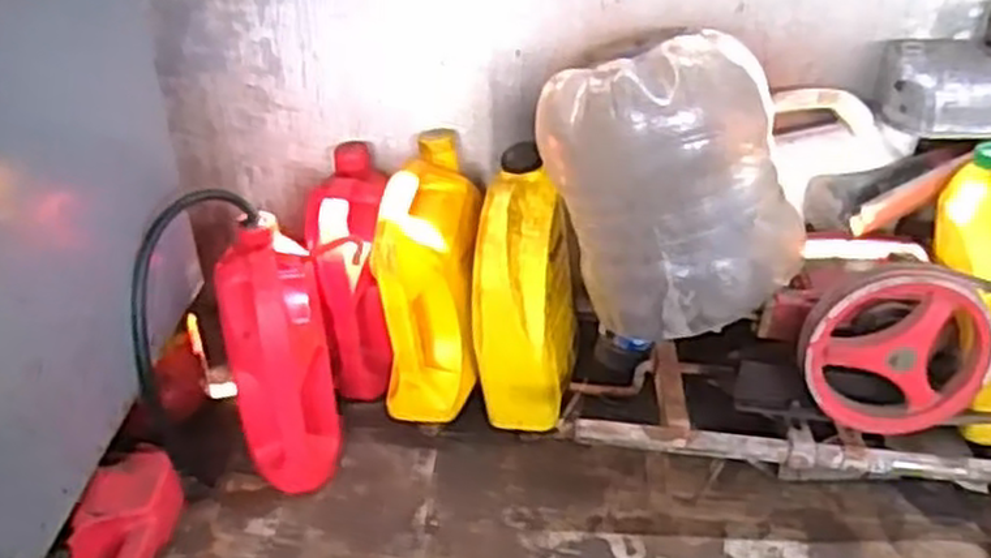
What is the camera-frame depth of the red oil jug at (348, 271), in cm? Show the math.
Opposite edges: (343, 142), (351, 400)
Actual size across the line of sight ≈ 34.4 cm
Size in the image = √((351 − 343)² + (400 − 142)²) = 258 px
Focal length ≈ 960 px
Distance from the camera = focal length × actual size / size in the image = 960 × 34.4 / 258 = 128.0 cm
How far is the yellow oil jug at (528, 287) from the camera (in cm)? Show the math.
Opposite edges: (525, 141), (525, 432)
Actual size across the line of sight ≈ 37.4 cm
Size in the image = 432 − 141 = 291 px
Distance from the camera = focal length × actual size / size in the image = 960 × 37.4 / 291 = 123.4 cm
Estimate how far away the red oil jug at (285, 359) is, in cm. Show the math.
Opposite edges: (254, 226), (304, 493)
Actual size across the line of sight ≈ 32.9 cm
Size in the image = √((304 − 254)² + (493 − 226)²) = 272 px
Distance from the camera = focal length × actual size / size in the image = 960 × 32.9 / 272 = 116.1 cm
